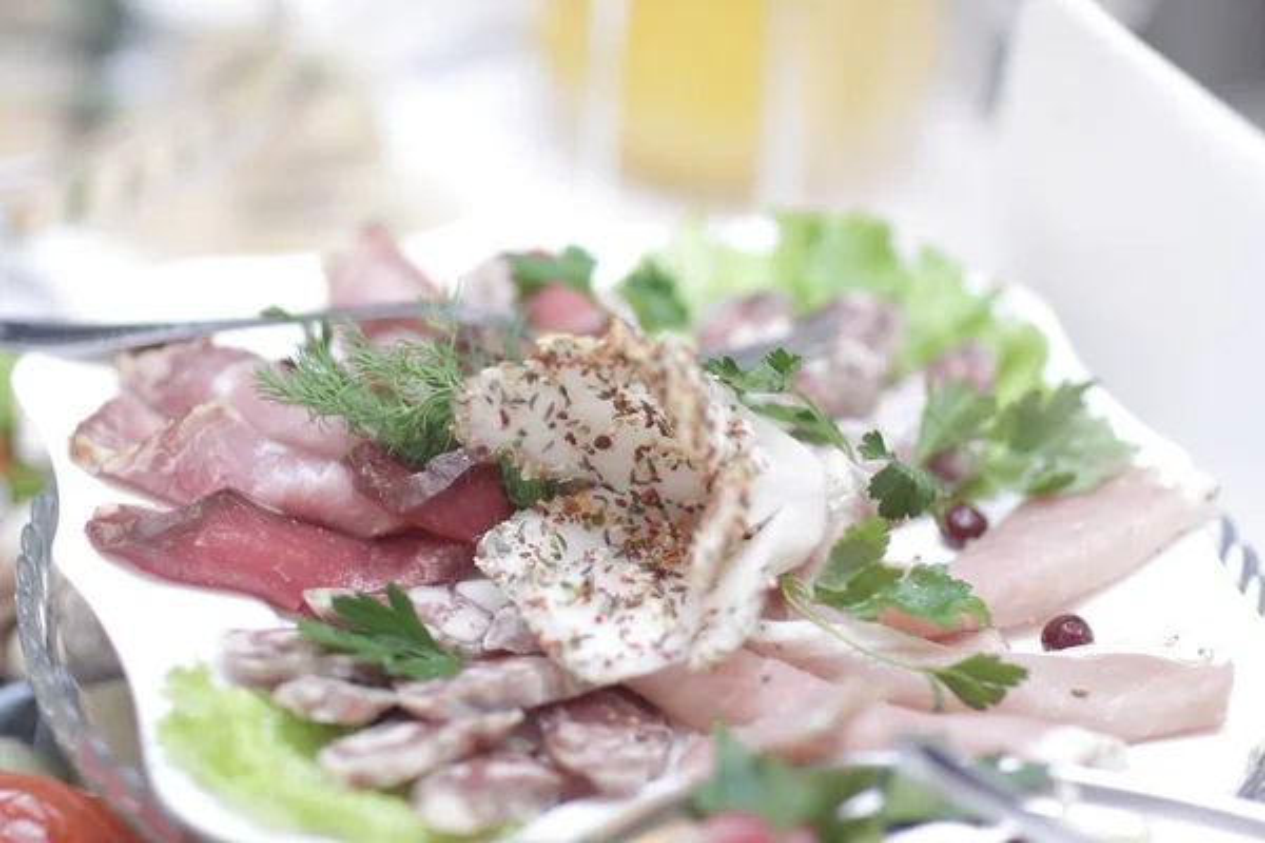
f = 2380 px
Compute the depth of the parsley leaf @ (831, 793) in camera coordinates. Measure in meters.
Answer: ~0.409 m.
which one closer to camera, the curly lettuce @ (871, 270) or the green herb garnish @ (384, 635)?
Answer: The green herb garnish.
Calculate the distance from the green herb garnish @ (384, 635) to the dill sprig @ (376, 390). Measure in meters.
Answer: ~0.067 m.
